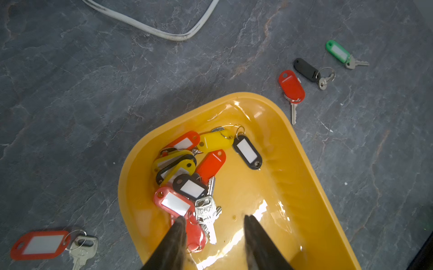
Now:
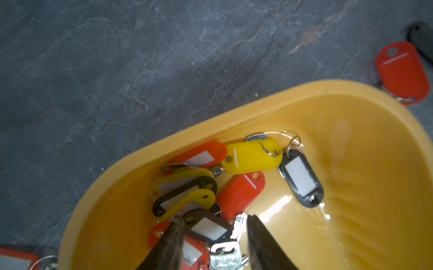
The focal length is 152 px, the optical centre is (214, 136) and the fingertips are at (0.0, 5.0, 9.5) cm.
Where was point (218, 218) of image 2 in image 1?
[198, 181]
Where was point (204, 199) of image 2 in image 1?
[188, 167]
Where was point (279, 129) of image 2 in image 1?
[230, 124]
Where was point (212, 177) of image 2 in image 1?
[192, 154]
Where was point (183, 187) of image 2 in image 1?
[174, 163]
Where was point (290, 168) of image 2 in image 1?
[240, 146]
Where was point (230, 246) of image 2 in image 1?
[207, 199]
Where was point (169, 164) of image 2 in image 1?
[164, 148]
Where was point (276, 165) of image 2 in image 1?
[230, 144]
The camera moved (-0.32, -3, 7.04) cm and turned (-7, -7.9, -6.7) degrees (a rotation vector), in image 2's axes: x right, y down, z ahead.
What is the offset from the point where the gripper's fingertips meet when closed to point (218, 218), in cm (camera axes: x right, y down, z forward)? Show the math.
Same point in image 1: (198, 181)
Lens distortion: small
With the camera's turn undone = (198, 181) rotated by (7, 7.9, 6.7) degrees = (215, 160)
Parallax in y = 160 - 218 = -58 px
Pixels from centre = 160 - 136 = 24 px
Depth = (focal length · move down - pixels from centre · move ahead) / parallax = (152 · (-3) - 24 · 7.04) / (-58) = (-456 - 168.96) / (-58) = -624.96 / (-58) = 10.8 cm
Right of the camera ≈ 0.2 cm
Down from the camera ≈ 5.5 cm
Offset = (right, down, depth) - fingertips = (0.2, 5.5, 10.8) - (0.0, 5.0, 9.5) = (0.2, 0.5, 1.3) cm
If I closed now, would that point be between the fingertips? maybe
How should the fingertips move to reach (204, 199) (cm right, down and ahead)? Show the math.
Same point in image 1: (188, 167)
Lens distortion: small
With the camera's turn undone = (188, 167) rotated by (7, 7.9, 6.7) degrees = (207, 146)
Parallax in y = 146 - 199 = -53 px
Pixels from centre = 146 - 136 = 10 px
Depth = (focal length · move down - pixels from centre · move ahead) / parallax = (152 · (-3) - 10 · 7.04) / (-53) = (-456 - 70.4) / (-53) = -526.4 / (-53) = 9.9 cm
Right of the camera ≈ -0.7 cm
Down from the camera ≈ 3.9 cm
Offset = (right, down, depth) - fingertips = (-0.7, 3.9, 9.9) - (0.0, 5.0, 9.5) = (-0.7, -1.1, 0.4) cm
If I closed now, would that point be between the fingertips? maybe
